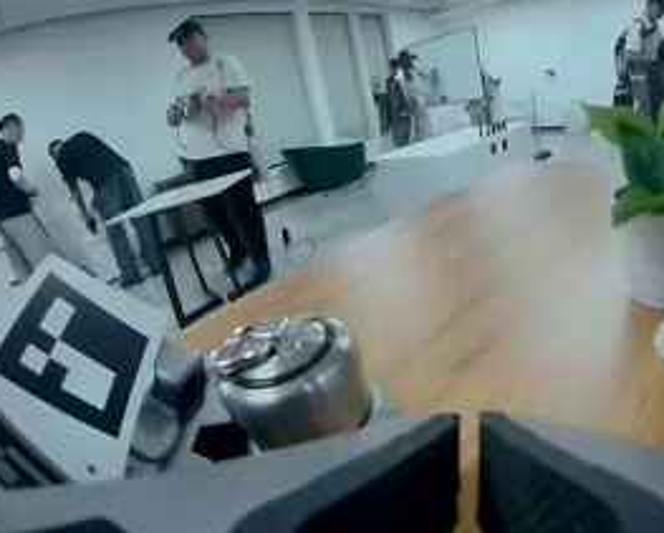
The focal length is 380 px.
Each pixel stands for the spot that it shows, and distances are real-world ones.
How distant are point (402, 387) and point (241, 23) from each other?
203.85 inches

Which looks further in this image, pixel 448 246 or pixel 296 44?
pixel 296 44

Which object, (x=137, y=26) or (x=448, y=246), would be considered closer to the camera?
(x=448, y=246)

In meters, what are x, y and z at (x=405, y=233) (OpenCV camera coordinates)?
(0.113, -0.051, 0.595)

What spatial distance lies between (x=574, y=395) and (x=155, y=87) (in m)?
4.59

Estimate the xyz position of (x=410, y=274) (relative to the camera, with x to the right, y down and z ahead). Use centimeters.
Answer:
(9.3, 1.0, 46.1)

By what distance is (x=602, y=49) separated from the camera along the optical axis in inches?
141.44

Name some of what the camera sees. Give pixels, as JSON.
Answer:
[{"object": "cup", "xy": [289, 382]}]

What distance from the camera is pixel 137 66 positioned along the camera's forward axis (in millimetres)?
3719

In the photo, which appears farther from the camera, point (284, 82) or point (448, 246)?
point (284, 82)

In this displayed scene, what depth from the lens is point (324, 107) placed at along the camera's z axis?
16.115ft

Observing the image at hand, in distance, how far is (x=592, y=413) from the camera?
0.20 meters

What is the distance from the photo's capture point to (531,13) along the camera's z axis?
4068mm

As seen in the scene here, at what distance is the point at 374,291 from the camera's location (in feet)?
1.47

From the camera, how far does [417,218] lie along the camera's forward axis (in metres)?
0.65

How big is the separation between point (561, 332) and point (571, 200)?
34.8 centimetres

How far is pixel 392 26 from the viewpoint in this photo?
16.065 ft

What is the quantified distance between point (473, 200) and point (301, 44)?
16.225 ft
